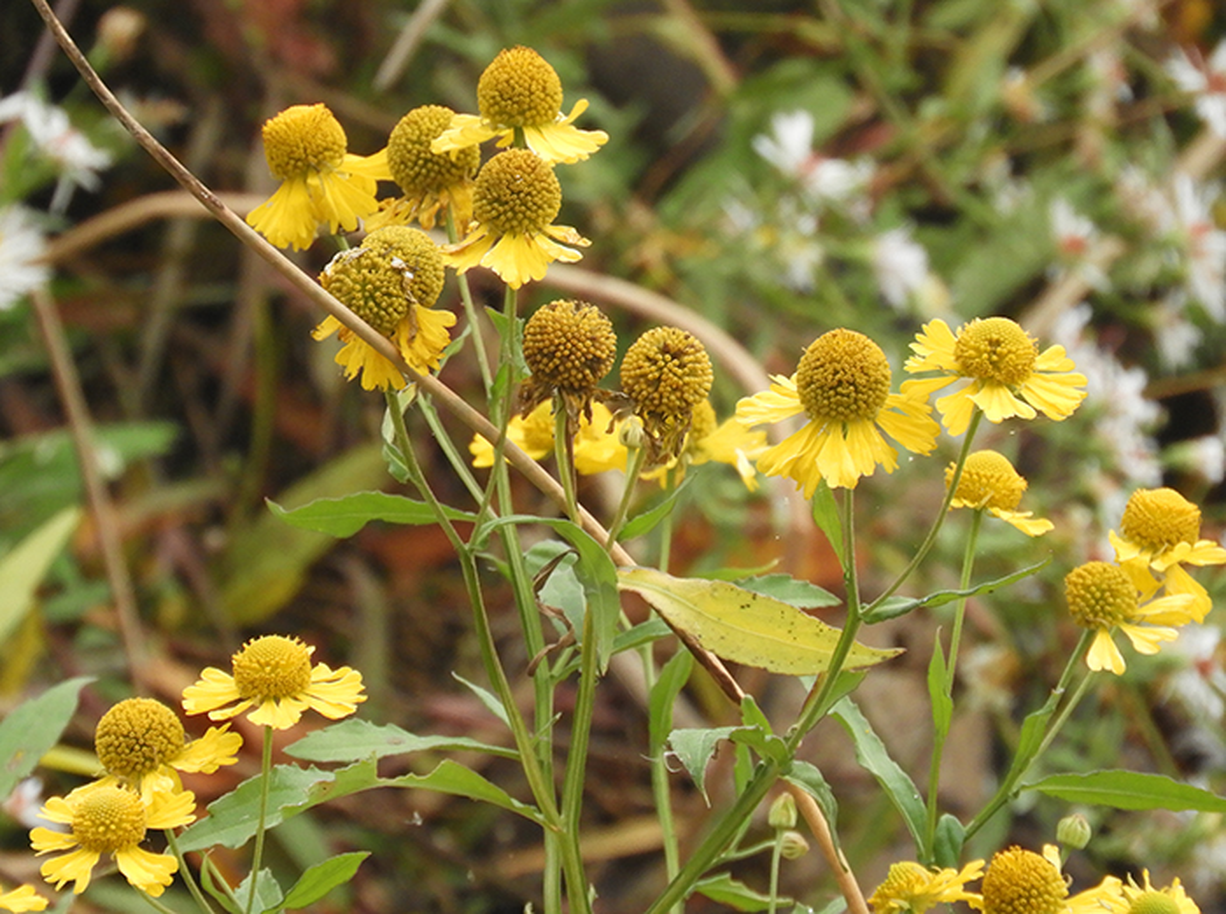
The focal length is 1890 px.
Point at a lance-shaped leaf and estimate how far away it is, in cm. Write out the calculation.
Location: (745, 624)
Endpoints: (619, 578), (895, 655)
Size in the image = √((895 − 619)² + (655 − 578)²) = 287 px
Real size ≈ 4.3 cm
Depth = focal length × real size / size in the image = 1890 × 4.3 / 287 = 28.3 cm
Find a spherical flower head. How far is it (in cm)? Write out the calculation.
Location: (275, 685)
Endpoints: (184, 690), (361, 683)
Size in the image = √((361 − 184)² + (690 − 683)²) = 177 px
Real size ≈ 2.8 cm
Depth = focal length × real size / size in the image = 1890 × 2.8 / 177 = 29.9 cm
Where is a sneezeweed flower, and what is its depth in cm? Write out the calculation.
Location: (839, 415)
Endpoints: (739, 421), (930, 407)
Size in the image = √((930 − 739)² + (421 − 407)²) = 192 px
Real size ≈ 3.0 cm
Depth = focal length × real size / size in the image = 1890 × 3.0 / 192 = 29.5 cm
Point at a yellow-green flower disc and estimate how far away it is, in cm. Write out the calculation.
Location: (843, 377)
Endpoints: (804, 408), (880, 349)
Size in the image = √((880 − 804)² + (408 − 349)²) = 96 px
Real size ≈ 1.5 cm
Depth = focal length × real size / size in the image = 1890 × 1.5 / 96 = 29.5 cm
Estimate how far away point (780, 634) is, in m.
0.282
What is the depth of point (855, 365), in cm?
29.3
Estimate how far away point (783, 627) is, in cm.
28.2
